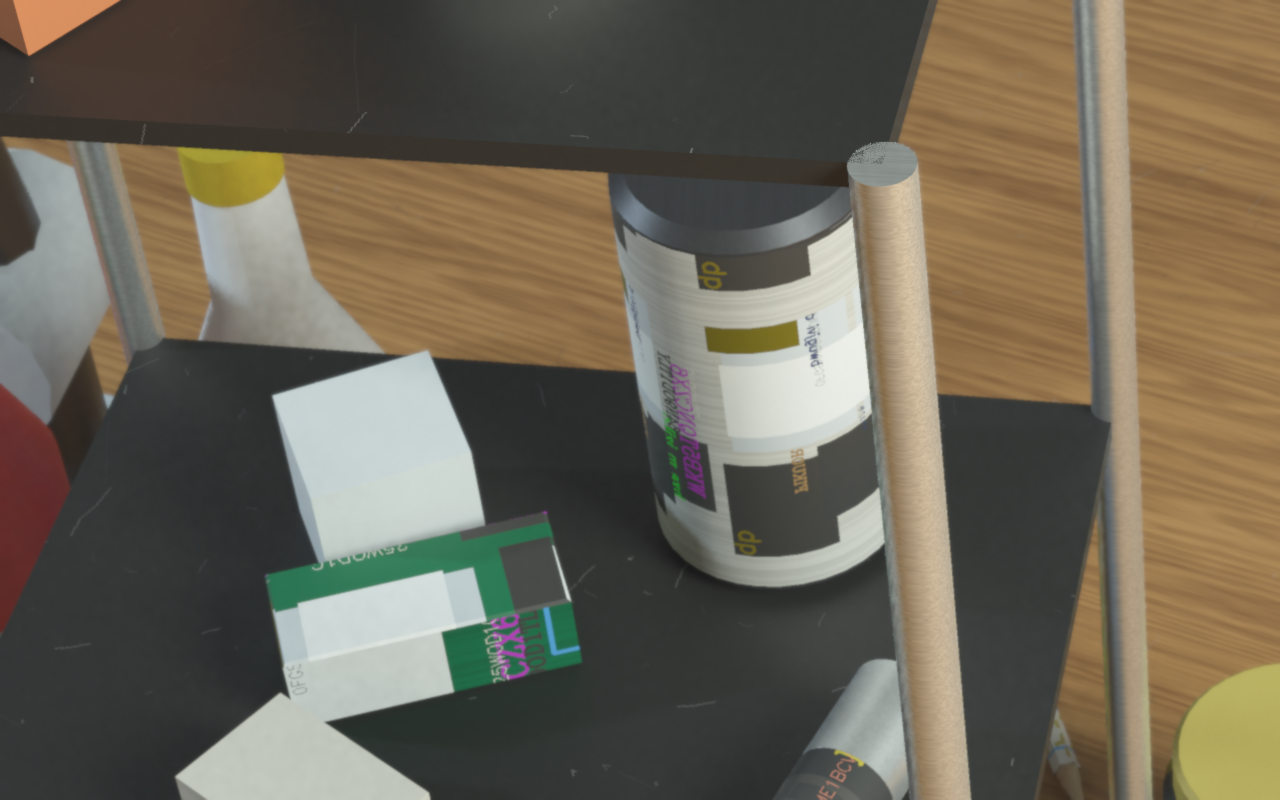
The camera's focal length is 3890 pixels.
> Guess how far the box at [424, 618] is from the lens. Spell it out.
Thirty-nine inches
> Please tell me whether the block at [378, 459] or the point at [19, 318] is farther from the camera.
The point at [19, 318]
> I want to know how far the point at [609, 305] is from the camera. Spell it out.
Sixty inches
> 20 inches: is the can at [751, 374] farther than that from the camera?
Yes
> From the can at [751, 374], how far is the point at [19, 318]? Spell it out.
Eighteen inches
> depth check: the point at [1004, 583] beyond the point at [99, 412]?
No
